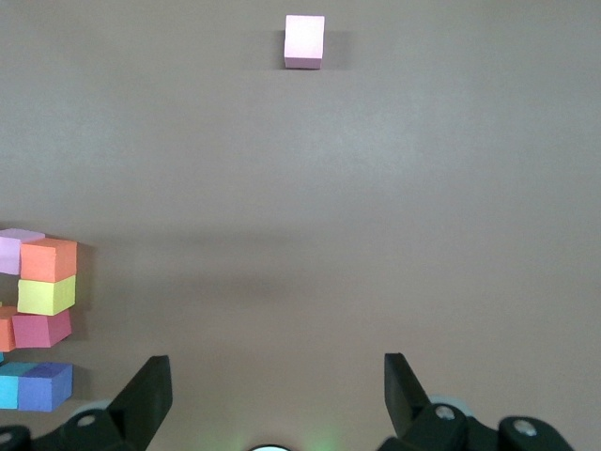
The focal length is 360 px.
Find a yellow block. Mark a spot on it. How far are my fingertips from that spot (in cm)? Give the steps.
Where the fingertips would meet: pixel (278, 359), depth ≈ 16.4 cm
Yellow block: pixel (40, 298), depth ≈ 61.6 cm
Forward = object depth - fingertip depth = 61.6 - 16.4 = 45.2 cm
Right of the fingertips ≈ -43.8 cm
Down from the fingertips ≈ 6.2 cm
Distance = sqrt(forward^2 + right^2 + down^2) = sqrt(45.2^2 + (-43.8)^2 + 6.2^2) = 63.2 cm
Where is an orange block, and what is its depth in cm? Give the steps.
Position in the image: (49, 258)
Edges: (48, 239), (48, 281)
Apparent size = 281 - 239 = 42 px
Actual size ≈ 7.5 cm
Depth = focal length * actual size / apparent size = 360 * 7.5 / 42 = 64.3 cm
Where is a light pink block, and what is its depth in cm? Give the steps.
Position in the image: (303, 44)
Edges: (284, 41), (322, 42)
Apparent size = sqrt((322 - 284)^2 + (42 - 41)^2) = 38 px
Actual size ≈ 5.7 cm
Depth = focal length * actual size / apparent size = 360 * 5.7 / 38 = 54.0 cm
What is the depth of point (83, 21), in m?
0.61
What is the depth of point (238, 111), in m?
0.63
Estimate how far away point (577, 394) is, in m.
0.69
